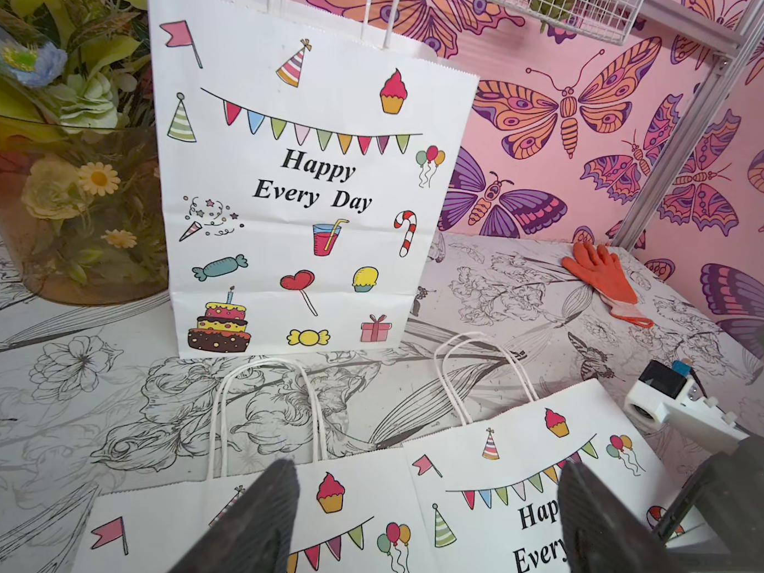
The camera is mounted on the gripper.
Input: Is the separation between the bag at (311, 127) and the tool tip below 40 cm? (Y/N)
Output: Y
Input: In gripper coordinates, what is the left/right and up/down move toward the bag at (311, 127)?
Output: left 8.3 cm; up 5.5 cm
